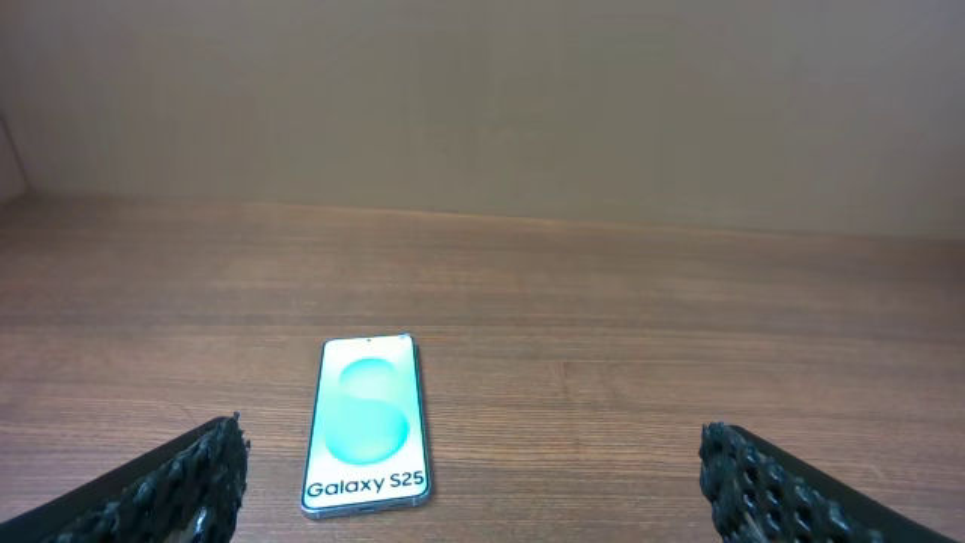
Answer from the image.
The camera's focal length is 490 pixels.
The phone is approximately 2.7 inches in width.
